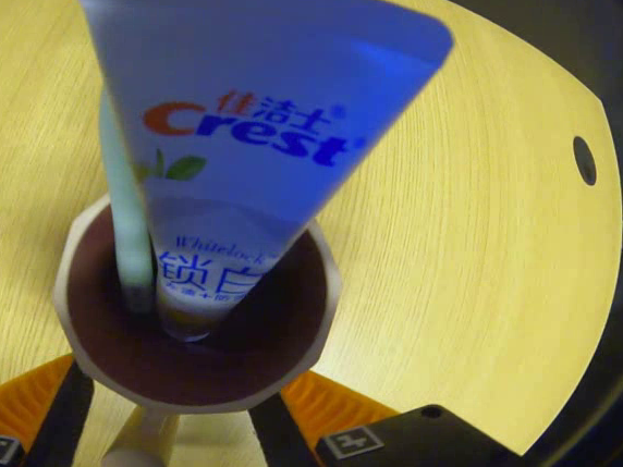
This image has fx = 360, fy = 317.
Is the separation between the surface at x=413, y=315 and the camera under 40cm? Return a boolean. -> true
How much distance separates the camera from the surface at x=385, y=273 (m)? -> 0.215m
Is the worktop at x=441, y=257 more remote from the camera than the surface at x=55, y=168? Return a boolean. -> true
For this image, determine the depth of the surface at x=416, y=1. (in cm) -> 26.2cm
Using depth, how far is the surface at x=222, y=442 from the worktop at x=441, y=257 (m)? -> 0.189m
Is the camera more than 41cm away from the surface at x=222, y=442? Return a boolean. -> false
